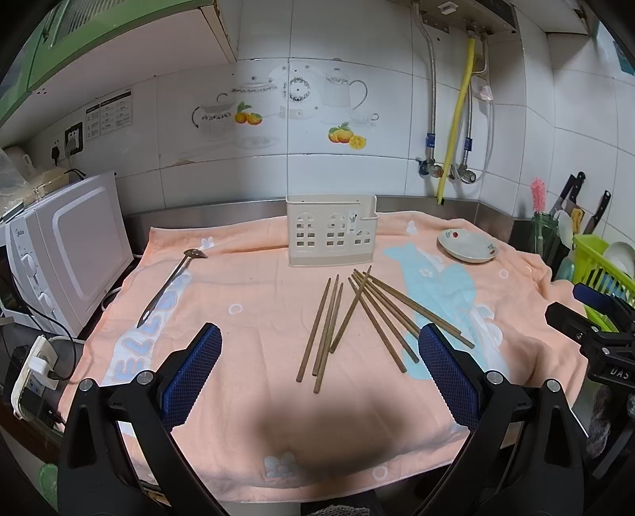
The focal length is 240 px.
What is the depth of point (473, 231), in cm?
65.1
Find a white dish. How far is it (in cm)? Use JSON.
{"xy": [468, 246], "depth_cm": 62.2}
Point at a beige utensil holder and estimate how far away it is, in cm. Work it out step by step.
Position in the image: (331, 234)
Edge pixels: (288, 230), (376, 230)
Size in the image = 376 - 288 = 88 px
Physical size: about 18.9 cm
Distance = focal length * physical size / size in the image = 240 * 18.9 / 88 = 51.5 cm
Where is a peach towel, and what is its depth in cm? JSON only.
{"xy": [246, 301], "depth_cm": 41.5}
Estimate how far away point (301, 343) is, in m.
0.34
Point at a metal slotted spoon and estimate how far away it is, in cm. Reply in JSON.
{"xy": [153, 304], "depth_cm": 37.2}
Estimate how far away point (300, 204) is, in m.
0.46
